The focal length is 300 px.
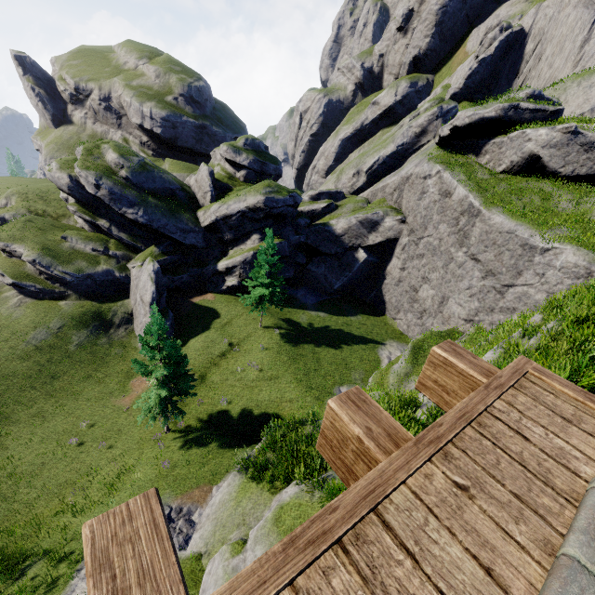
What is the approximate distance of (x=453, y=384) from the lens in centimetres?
261

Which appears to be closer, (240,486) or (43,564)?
(240,486)

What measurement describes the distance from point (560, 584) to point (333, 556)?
87 centimetres

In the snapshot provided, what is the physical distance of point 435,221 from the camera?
96.9 ft

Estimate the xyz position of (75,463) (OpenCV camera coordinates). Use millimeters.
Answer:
(-15745, 11784, 21125)

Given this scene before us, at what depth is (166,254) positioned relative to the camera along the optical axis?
3597 centimetres

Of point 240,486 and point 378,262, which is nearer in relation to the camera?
point 240,486

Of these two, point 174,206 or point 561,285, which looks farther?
point 174,206

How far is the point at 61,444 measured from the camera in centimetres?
2183

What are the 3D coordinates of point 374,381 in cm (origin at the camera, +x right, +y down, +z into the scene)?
(619, 679, 2402)

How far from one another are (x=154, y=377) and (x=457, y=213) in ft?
92.1

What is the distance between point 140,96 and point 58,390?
48.6 metres

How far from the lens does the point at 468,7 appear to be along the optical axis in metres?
54.8

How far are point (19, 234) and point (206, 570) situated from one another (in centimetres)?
3960

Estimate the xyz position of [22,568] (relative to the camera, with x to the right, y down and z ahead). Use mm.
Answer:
(-13130, 12952, 14219)

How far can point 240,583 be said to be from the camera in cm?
104

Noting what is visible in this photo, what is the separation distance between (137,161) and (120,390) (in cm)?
2503

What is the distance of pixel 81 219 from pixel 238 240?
19.7 meters

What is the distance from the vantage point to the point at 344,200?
1607 inches

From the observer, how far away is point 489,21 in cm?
5309

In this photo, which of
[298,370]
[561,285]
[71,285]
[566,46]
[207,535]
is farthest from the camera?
[566,46]

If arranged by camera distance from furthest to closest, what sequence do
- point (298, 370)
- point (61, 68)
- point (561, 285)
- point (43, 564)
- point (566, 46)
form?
point (61, 68) → point (566, 46) → point (298, 370) → point (561, 285) → point (43, 564)

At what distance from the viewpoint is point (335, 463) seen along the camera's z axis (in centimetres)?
204
